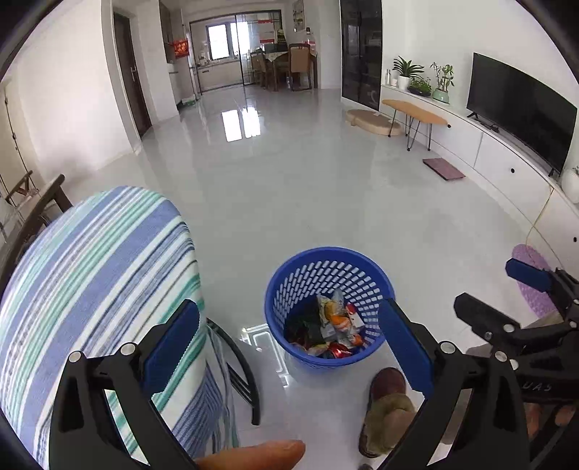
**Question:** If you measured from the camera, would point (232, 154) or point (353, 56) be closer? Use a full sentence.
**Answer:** Between point (232, 154) and point (353, 56), the lens is nearest to point (232, 154).

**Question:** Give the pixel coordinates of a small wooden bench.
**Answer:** (413, 112)

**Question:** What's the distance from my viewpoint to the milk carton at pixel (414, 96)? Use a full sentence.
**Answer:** I can't answer that: there isn't a milk carton in the photo.

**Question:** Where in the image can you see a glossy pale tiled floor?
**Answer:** (290, 188)

